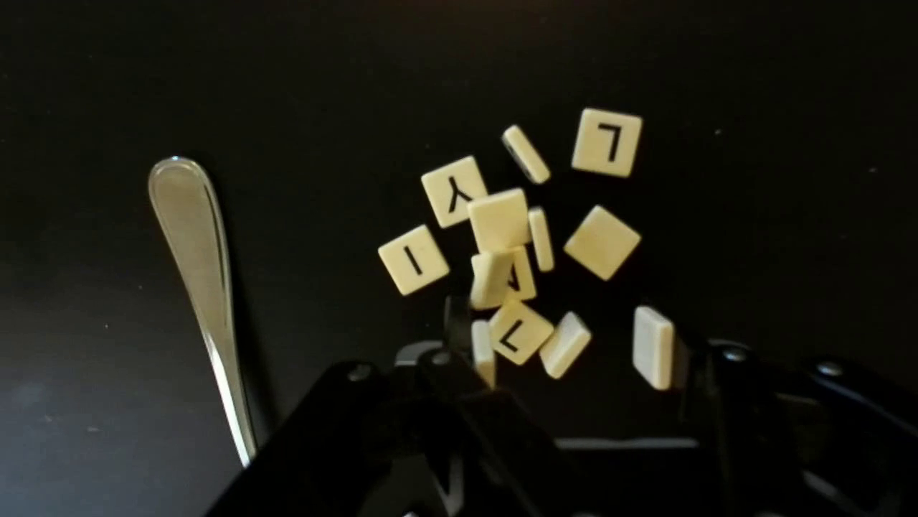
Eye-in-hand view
the tile at x=412, y=257 aperture needed: 1.9 centimeters.
d(the tile at x=412, y=257, the metal spoon at x=183, y=198): 8.3 centimeters.
